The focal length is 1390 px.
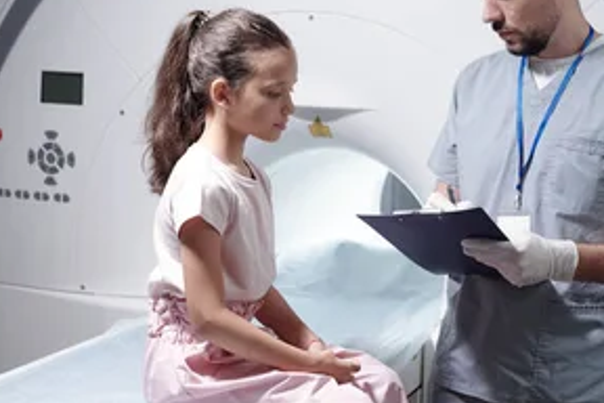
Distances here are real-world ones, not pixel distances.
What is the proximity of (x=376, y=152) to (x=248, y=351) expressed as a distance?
64cm

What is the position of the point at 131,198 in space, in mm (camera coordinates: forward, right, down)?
(2284, -281, -5)

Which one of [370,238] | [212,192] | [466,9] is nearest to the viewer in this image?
[212,192]

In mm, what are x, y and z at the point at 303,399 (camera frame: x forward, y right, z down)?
(1505, 1, 216)

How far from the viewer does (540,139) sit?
5.63 feet

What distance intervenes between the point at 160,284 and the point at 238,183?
155 mm

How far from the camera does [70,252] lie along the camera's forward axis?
2.34 metres

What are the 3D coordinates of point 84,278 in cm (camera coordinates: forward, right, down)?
(233, -36, 13)

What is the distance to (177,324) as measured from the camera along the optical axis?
1.64 m

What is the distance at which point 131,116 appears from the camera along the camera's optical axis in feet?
7.45

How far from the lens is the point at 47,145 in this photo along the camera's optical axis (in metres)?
2.34

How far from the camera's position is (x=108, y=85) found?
229cm

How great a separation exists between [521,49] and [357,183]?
41.5 inches

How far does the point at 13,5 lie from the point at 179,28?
76cm

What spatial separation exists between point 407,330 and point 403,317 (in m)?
0.10

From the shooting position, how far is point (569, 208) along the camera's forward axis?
1693 mm

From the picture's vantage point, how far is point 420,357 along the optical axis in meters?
2.01

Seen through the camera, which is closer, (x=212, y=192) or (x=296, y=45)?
(x=212, y=192)

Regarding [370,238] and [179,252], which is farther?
[370,238]

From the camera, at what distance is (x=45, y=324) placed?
7.76 feet

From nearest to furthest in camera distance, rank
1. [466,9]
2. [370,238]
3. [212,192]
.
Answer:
[212,192]
[466,9]
[370,238]

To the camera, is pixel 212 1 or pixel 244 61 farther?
pixel 212 1

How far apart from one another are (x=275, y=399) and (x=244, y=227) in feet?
0.72
